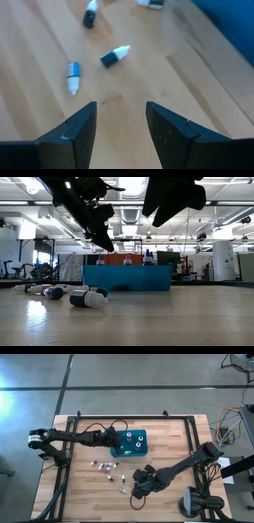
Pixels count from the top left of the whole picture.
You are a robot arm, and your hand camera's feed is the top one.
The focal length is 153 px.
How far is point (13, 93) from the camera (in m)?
0.24
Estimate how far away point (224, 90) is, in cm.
21.6
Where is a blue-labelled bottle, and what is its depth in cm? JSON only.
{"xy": [72, 77], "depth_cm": 22.3}
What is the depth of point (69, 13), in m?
0.26
